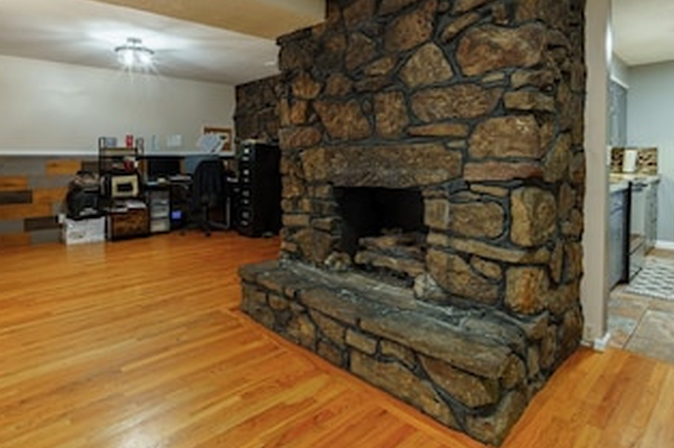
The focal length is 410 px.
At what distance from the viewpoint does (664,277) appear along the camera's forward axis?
3.80 m

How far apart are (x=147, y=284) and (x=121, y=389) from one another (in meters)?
1.55

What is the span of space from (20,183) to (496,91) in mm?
4984

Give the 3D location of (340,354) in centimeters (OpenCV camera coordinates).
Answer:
(-1, 59, 213)

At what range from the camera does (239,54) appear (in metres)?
4.25

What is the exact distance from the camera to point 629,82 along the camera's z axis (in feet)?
16.2

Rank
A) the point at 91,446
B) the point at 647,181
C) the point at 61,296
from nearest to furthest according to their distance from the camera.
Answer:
the point at 91,446 < the point at 61,296 < the point at 647,181

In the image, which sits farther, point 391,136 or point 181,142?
point 181,142

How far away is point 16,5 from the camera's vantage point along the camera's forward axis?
8.86ft

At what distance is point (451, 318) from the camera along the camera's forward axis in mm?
1957

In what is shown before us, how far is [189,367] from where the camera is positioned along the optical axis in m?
2.11

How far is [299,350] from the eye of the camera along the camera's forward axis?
7.57ft

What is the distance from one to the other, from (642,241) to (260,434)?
4294 mm

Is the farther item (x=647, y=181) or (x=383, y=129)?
(x=647, y=181)

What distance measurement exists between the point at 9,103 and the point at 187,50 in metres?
2.14

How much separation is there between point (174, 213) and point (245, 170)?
1172 millimetres

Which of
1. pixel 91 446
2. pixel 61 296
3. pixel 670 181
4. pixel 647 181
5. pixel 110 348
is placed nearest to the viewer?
pixel 91 446

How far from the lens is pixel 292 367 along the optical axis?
2.14 metres

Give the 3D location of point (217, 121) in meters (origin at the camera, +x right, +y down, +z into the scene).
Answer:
(-1.85, -1.64, 5.98)

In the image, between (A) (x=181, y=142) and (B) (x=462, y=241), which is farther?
(A) (x=181, y=142)

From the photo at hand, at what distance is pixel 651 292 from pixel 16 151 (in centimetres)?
617

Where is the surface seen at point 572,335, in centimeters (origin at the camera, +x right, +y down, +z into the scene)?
(118, 52, 231)

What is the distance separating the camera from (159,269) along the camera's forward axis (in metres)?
3.76
